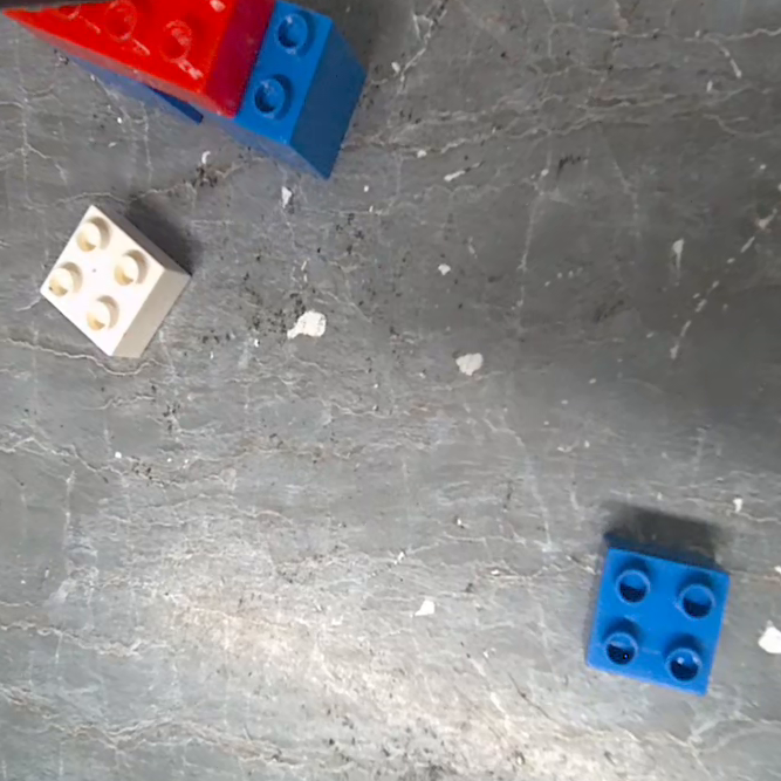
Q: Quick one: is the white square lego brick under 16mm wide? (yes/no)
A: no
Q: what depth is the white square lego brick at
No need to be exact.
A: ~243mm
